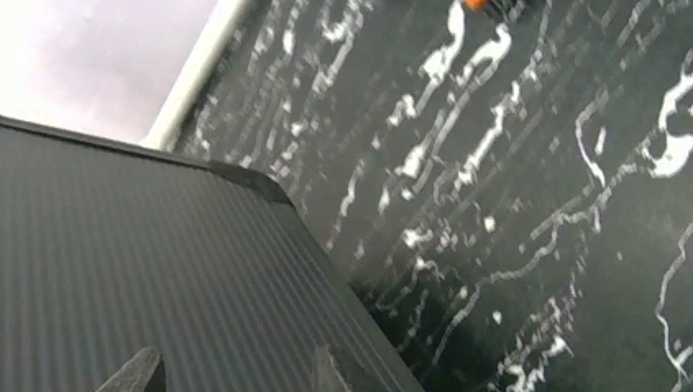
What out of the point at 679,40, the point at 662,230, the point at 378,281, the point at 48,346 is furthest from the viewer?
the point at 378,281

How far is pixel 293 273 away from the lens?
0.345 meters

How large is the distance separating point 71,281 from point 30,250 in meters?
0.021

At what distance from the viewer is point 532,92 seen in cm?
36.9

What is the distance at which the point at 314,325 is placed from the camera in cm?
30.7

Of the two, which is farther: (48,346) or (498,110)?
(498,110)

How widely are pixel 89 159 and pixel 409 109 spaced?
0.654 feet

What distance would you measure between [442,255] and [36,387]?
236 millimetres

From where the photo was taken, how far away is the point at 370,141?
471 millimetres

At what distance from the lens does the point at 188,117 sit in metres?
0.787

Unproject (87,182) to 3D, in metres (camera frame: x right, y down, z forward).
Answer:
(-0.120, -0.006, 0.318)

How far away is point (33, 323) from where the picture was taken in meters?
0.218

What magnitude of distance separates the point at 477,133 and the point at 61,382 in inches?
10.26

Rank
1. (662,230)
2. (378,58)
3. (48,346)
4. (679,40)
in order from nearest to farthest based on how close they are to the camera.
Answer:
1. (48,346)
2. (662,230)
3. (679,40)
4. (378,58)

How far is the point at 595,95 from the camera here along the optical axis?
337mm

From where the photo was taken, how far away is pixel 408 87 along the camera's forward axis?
45.7 cm

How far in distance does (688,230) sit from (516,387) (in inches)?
3.71

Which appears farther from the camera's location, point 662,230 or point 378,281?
point 378,281

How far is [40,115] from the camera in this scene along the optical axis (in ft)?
2.700

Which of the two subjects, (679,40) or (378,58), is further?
(378,58)

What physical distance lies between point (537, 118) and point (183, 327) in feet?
0.660

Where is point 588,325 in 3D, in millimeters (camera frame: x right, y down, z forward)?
(96, 53, 299)

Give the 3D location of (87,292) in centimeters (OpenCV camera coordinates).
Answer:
(-9.4, 3.5, 24.6)
